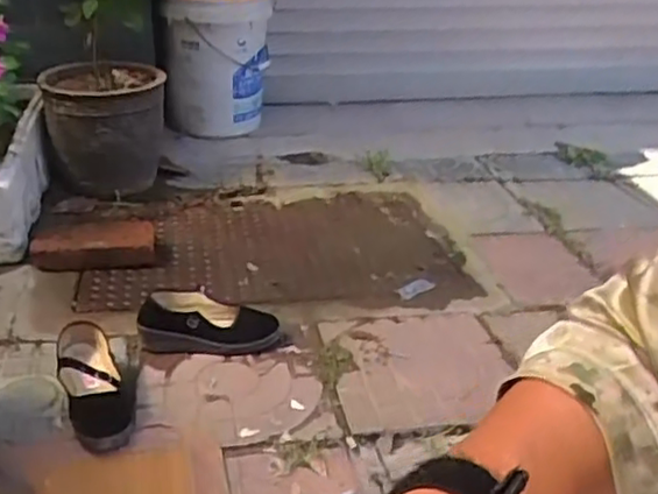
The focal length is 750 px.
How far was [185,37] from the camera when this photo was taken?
6.334 feet

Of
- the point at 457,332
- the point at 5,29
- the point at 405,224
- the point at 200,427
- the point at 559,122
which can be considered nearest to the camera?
the point at 200,427

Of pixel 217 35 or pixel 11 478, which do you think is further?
pixel 217 35

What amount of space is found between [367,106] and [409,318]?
4.016 ft

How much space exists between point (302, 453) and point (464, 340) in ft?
1.32

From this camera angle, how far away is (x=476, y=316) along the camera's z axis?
1.36 m

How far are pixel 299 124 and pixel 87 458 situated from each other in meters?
1.41

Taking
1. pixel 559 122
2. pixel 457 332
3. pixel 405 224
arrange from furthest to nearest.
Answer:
pixel 559 122, pixel 405 224, pixel 457 332

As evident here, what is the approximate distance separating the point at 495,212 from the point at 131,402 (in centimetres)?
102.3

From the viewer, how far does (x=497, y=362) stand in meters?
1.22

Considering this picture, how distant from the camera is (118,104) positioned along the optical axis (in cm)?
163.5

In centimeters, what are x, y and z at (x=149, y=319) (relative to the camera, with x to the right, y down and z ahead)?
(-28.7, 11.6, 118.5)

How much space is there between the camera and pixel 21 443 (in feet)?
3.32

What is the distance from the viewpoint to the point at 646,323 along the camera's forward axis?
30.5cm

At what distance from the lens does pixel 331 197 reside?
186.1cm

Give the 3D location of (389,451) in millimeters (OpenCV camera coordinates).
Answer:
(84, 286, 1056)

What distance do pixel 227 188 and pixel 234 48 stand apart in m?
0.41

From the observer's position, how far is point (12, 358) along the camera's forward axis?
118.7 centimetres

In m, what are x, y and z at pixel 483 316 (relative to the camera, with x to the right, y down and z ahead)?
(0.279, 0.125, 1.370)

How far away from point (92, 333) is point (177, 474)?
0.28m

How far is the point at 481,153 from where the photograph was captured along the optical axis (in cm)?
209.8

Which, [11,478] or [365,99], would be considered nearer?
[11,478]

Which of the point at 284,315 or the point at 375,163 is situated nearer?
the point at 284,315
